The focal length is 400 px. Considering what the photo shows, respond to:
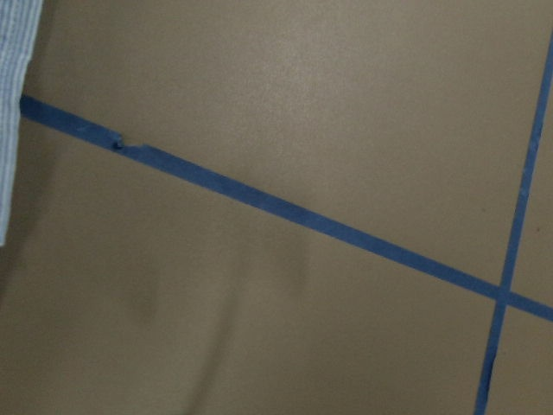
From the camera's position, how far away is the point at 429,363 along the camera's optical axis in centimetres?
24.9

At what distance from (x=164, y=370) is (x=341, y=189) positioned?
135 millimetres

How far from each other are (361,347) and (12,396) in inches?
6.85

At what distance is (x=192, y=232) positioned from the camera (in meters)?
0.203

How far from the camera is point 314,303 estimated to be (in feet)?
0.734

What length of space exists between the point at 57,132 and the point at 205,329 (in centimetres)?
11.8

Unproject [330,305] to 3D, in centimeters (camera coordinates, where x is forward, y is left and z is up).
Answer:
(22.7, -3.0, -5.6)

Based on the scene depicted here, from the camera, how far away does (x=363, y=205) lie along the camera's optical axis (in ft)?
0.781

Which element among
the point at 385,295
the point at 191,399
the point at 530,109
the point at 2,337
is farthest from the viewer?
the point at 530,109

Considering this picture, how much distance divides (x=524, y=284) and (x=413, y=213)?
0.365 feet

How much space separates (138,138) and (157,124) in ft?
0.040

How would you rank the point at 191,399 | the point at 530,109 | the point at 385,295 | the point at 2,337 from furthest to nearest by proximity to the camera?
the point at 530,109, the point at 385,295, the point at 191,399, the point at 2,337

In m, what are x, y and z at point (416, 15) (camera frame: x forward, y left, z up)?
(0.266, -0.093, 0.128)

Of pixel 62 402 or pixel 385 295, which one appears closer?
pixel 62 402

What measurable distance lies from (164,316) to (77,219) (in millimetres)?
62

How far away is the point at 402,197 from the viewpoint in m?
0.249

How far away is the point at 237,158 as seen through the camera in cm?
21.4

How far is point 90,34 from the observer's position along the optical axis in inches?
7.60

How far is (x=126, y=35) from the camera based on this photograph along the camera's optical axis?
7.84 inches

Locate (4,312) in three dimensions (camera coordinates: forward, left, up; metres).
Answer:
(0.172, 0.118, -0.046)

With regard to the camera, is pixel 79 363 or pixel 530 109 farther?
pixel 530 109

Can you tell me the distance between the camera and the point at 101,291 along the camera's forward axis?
186 mm

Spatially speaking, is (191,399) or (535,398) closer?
(191,399)
